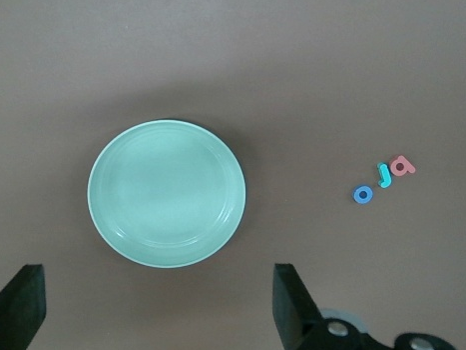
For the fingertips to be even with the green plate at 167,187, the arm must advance 13.4 in.
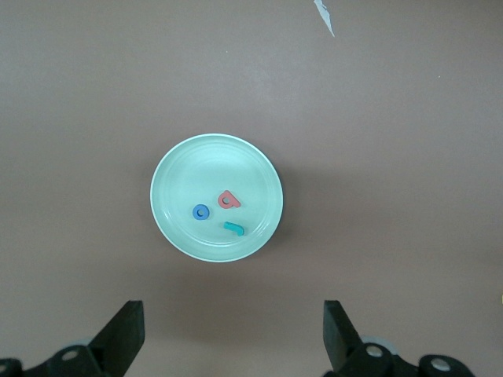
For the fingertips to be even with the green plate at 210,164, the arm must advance 12.2 in.
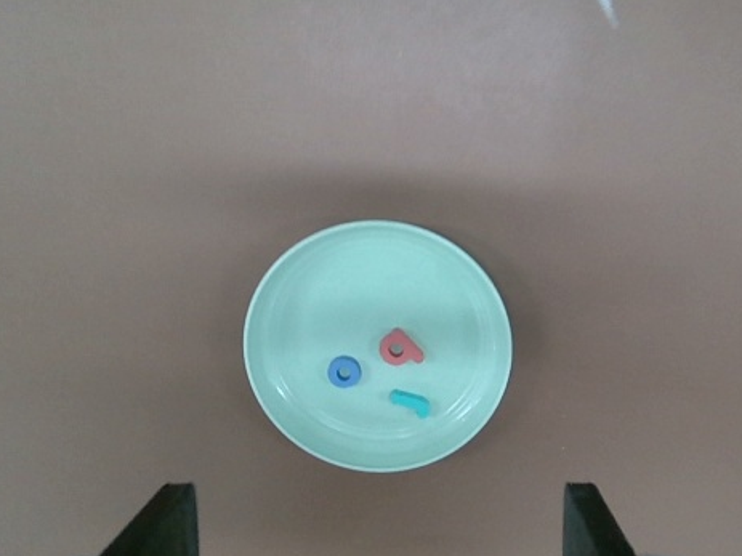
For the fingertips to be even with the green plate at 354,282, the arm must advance 12.2 in.
